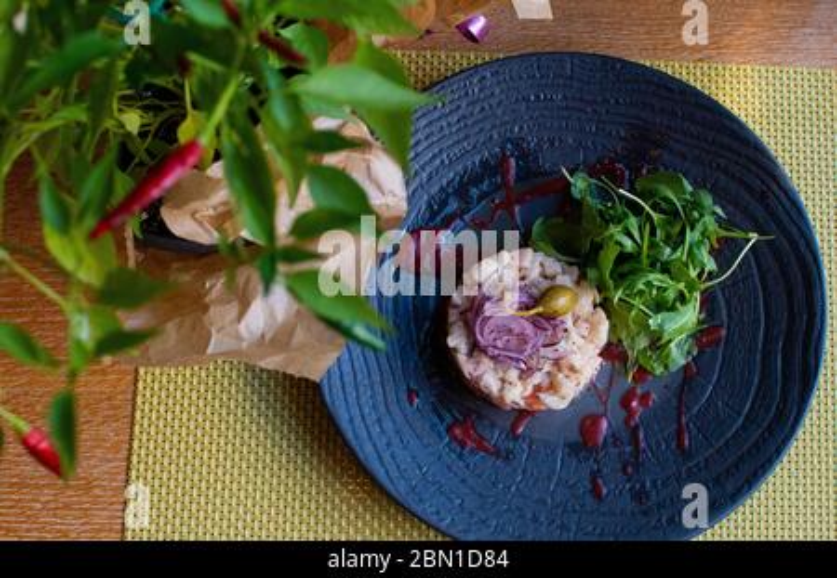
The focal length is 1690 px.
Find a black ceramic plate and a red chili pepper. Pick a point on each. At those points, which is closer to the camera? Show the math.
Black ceramic plate: at (553, 448), depth ≈ 96.5 cm
Red chili pepper: at (151, 186), depth ≈ 63.0 cm
Compare the depths: 63.0 < 96.5
Answer: red chili pepper
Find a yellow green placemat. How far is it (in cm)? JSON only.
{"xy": [320, 482], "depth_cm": 97.1}
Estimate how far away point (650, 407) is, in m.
0.974
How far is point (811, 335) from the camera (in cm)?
97.3
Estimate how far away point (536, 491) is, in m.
0.958
